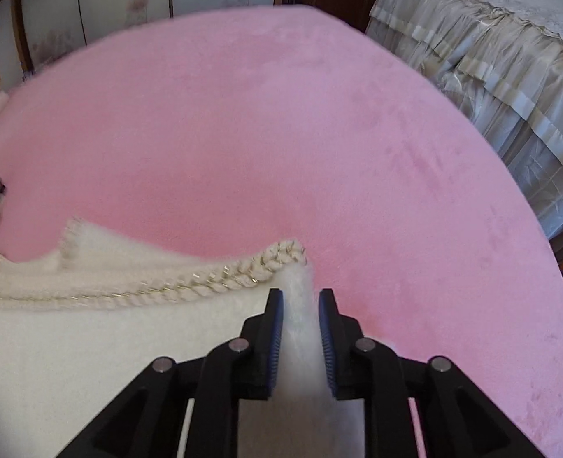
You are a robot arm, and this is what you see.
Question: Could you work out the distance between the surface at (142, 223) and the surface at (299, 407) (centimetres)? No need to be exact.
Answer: The surface at (299, 407) lies at a distance from the surface at (142, 223) of about 18 centimetres.

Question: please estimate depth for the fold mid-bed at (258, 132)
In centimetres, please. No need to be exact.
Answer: The fold mid-bed at (258, 132) has a depth from the camera of 24 centimetres.

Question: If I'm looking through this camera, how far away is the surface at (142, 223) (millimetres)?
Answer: From the viewpoint of this photo, the surface at (142, 223) is 185 millimetres away.

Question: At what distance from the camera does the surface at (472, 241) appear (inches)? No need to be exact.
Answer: In this image, the depth of the surface at (472, 241) is roughly 7 inches.

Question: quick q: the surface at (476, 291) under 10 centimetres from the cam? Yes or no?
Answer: no

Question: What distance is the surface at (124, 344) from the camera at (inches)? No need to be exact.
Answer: From the lens, the surface at (124, 344) is about 5 inches away.

